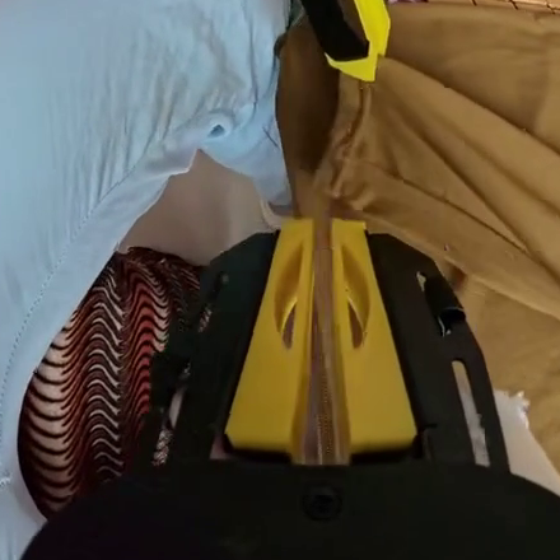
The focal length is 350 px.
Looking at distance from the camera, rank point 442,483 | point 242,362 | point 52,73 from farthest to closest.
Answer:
point 52,73 → point 242,362 → point 442,483

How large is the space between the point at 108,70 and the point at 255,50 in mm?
105

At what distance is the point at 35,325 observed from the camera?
0.20 meters

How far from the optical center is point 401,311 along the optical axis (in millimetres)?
82

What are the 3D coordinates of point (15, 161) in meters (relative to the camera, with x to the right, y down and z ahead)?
(-0.142, -0.056, 0.155)

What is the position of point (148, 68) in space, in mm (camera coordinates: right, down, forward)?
(-82, -121, 180)

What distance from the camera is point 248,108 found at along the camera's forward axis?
24.4 cm

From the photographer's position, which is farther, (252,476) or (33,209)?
(33,209)

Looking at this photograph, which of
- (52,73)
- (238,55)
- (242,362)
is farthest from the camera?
(238,55)

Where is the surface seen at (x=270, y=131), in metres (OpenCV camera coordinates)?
(-0.009, -0.116, 0.265)

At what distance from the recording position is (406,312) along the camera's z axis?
81mm

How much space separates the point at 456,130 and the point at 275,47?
14.6 centimetres

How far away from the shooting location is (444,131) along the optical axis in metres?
0.19

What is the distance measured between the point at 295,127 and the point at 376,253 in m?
0.16

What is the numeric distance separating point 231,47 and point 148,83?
2.50 inches

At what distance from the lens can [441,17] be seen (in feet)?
0.62

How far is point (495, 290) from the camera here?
186 mm

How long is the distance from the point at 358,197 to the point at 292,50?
0.13 metres

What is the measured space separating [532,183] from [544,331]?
0.307 feet

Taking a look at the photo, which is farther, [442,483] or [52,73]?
[52,73]

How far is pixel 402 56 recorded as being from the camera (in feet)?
0.64

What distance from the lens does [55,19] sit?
0.14m

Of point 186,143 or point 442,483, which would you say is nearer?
point 442,483
